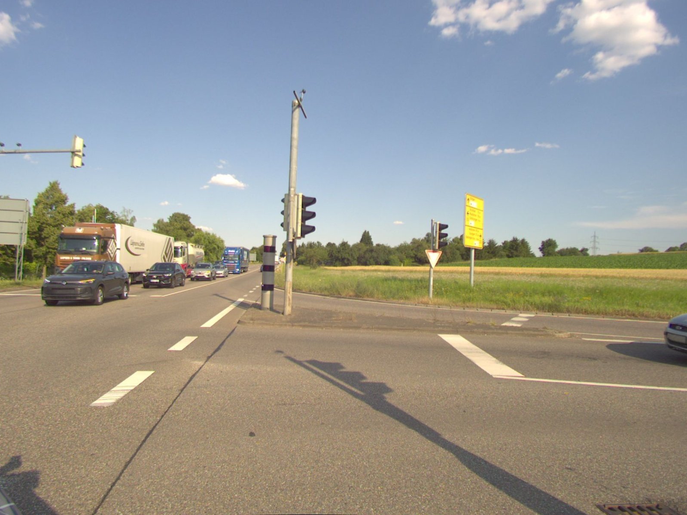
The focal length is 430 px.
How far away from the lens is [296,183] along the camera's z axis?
12.5 metres

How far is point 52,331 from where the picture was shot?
935 centimetres

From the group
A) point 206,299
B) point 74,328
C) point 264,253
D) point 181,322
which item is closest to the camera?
point 74,328

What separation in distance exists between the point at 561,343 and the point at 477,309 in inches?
296

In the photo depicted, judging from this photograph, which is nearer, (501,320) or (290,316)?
(290,316)

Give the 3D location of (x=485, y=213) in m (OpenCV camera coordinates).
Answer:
(7.20, -2.20, 22.45)

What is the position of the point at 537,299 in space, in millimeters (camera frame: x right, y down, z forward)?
(7682, 1613, 17748)

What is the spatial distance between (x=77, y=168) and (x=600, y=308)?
19.8 metres

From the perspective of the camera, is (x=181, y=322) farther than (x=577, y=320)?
No

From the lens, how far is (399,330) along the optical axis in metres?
10.5

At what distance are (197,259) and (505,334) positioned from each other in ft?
143

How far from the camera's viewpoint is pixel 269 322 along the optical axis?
10.9 metres

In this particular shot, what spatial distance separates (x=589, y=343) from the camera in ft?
32.3

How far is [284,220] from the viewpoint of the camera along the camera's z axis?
498 inches

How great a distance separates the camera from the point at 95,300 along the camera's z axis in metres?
14.9

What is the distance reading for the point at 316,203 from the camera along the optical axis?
1126 centimetres

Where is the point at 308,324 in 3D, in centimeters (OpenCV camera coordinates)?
(-91, 167, 1095)

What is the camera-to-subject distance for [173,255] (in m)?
39.2

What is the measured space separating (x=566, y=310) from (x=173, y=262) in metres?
35.3

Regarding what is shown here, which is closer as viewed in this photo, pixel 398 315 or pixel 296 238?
pixel 296 238

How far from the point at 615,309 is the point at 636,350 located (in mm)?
7298

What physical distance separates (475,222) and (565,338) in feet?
39.1

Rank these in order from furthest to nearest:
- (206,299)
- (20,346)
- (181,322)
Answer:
1. (206,299)
2. (181,322)
3. (20,346)
